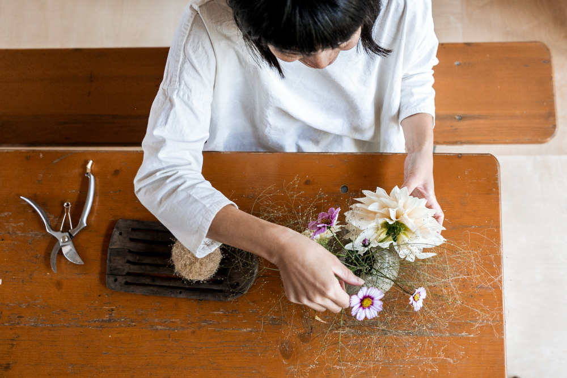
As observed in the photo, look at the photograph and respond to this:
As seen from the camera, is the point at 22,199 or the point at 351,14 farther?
the point at 22,199

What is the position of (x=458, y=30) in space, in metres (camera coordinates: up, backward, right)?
(0.72, -1.94, 0.80)

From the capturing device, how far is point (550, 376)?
160cm

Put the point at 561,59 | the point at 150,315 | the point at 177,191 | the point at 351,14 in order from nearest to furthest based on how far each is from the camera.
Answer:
the point at 351,14 < the point at 177,191 < the point at 150,315 < the point at 561,59

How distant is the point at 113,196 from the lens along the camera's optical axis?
1.00m

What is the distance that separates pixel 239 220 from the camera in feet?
2.52

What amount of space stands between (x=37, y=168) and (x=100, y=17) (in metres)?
1.30

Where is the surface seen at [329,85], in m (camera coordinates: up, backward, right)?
(0.23, -0.96, 0.10)

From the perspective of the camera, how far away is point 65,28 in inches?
79.7

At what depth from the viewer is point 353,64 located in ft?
2.98

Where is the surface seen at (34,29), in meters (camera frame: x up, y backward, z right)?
(0.77, -2.04, -1.20)

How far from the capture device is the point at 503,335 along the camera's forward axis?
0.88 metres

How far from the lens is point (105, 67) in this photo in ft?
4.41

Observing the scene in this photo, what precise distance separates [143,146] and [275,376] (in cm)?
54

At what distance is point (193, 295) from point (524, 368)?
1386 mm

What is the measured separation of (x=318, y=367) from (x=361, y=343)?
0.10 meters

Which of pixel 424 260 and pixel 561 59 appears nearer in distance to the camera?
pixel 424 260

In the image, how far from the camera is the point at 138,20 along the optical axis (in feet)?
6.59

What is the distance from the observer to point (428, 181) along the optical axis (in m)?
0.89

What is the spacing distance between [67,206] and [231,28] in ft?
1.85

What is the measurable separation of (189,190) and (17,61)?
3.14ft

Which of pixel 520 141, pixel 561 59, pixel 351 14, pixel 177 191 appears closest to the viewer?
pixel 351 14
